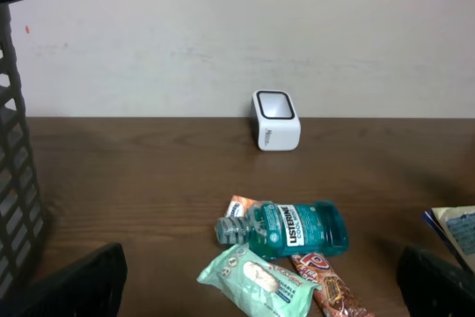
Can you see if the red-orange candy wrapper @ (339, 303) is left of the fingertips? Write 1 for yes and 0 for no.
0
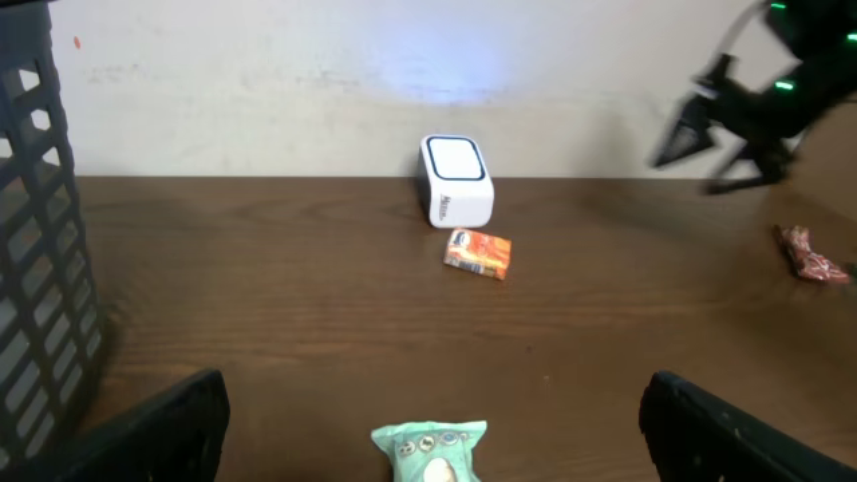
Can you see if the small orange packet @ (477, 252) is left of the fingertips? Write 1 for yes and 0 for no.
0
